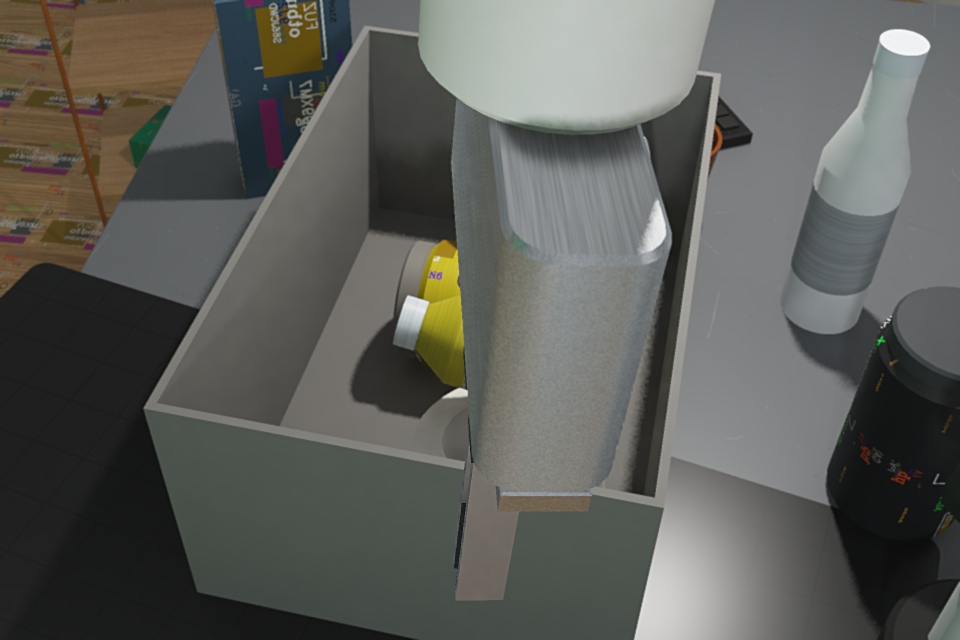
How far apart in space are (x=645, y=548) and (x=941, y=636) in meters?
0.19

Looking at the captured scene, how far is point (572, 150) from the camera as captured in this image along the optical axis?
0.20m

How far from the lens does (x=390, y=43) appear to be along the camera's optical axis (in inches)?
32.47

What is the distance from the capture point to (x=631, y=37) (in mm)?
184

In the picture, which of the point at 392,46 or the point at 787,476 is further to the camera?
the point at 392,46

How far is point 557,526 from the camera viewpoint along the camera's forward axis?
55.2 cm

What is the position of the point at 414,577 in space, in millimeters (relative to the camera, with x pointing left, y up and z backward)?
(36, -141, -614)

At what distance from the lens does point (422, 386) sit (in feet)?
2.62

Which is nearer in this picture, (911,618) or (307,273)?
(911,618)

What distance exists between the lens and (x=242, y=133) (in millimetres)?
903

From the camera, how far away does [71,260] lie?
7.452 ft

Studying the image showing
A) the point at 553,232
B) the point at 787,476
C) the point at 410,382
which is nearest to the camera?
the point at 553,232

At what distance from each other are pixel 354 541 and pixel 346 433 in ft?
0.56

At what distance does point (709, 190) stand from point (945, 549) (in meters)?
0.38

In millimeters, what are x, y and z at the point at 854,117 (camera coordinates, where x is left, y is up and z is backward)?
(-249, 134, -746)

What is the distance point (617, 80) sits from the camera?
0.621 ft

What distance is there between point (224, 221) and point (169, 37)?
1.20 metres
